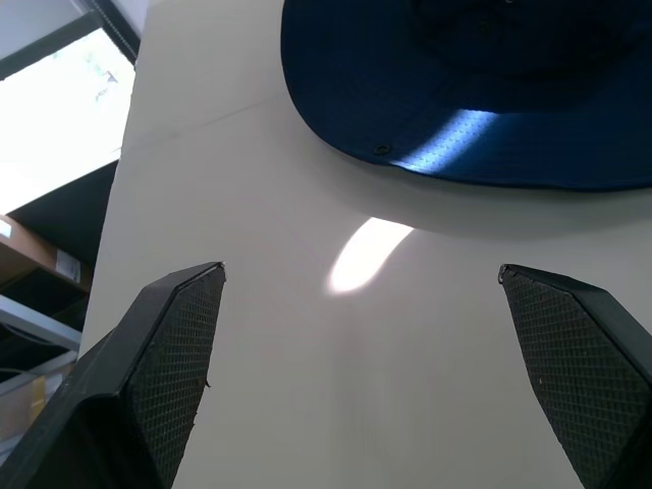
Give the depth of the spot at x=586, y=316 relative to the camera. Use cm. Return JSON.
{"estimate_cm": 6.9}
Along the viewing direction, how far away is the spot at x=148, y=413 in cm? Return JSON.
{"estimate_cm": 6.1}
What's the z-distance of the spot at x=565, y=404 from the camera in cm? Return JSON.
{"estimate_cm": 7.6}
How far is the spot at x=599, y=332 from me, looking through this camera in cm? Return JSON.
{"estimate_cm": 6.6}
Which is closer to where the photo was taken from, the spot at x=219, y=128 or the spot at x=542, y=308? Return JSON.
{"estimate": "spot at x=542, y=308"}
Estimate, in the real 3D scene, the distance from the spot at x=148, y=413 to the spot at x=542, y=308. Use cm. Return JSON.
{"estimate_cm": 7.7}
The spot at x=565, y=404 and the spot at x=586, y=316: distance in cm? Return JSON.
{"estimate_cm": 1.9}
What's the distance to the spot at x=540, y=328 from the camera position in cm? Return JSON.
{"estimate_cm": 8.5}
